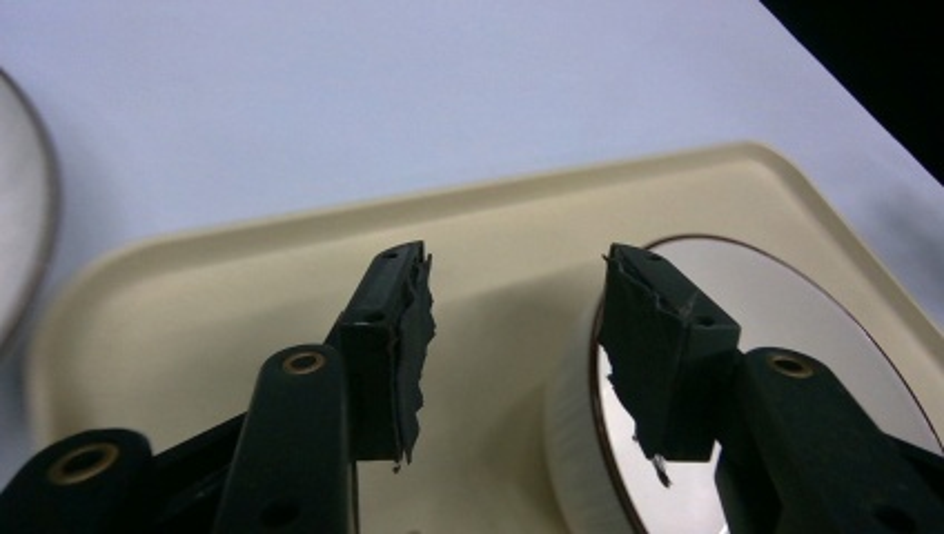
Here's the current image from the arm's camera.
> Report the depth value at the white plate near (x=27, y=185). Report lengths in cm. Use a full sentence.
Looking through the camera, the white plate near (x=27, y=185) is about 12.8 cm away.
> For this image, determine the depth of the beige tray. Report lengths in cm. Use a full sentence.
In camera coordinates, the beige tray has a depth of 14.1 cm.
